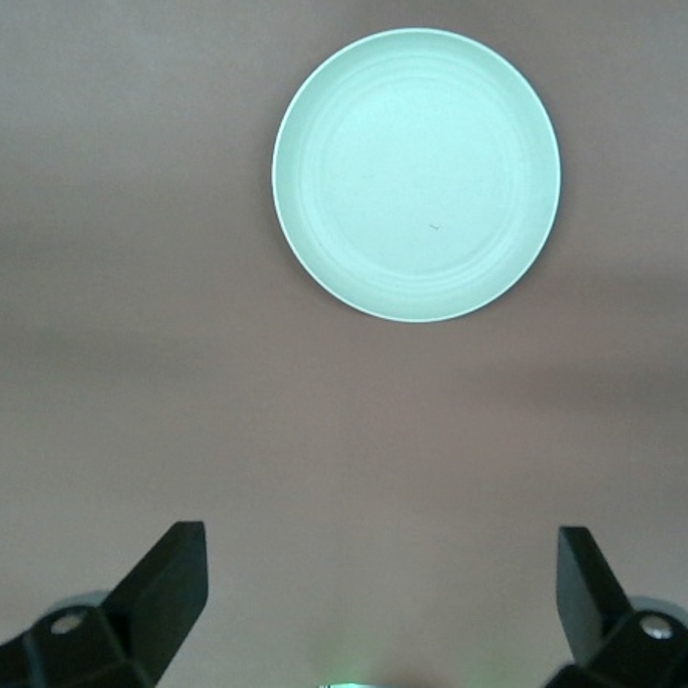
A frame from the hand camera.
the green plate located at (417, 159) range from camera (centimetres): 48.1
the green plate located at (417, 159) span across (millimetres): 226
